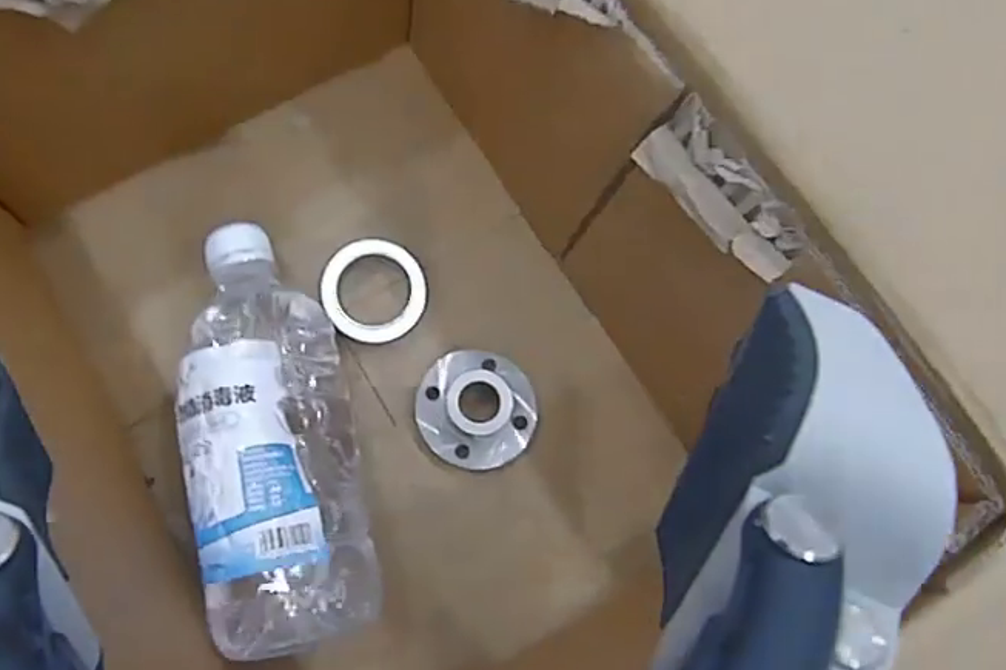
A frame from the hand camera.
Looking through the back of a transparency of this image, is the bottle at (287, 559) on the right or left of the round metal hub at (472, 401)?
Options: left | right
right
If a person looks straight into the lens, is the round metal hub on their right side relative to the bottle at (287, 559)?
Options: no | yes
no
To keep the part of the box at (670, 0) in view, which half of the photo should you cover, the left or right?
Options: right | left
left
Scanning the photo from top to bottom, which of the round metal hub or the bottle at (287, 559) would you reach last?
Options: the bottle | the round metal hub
the bottle
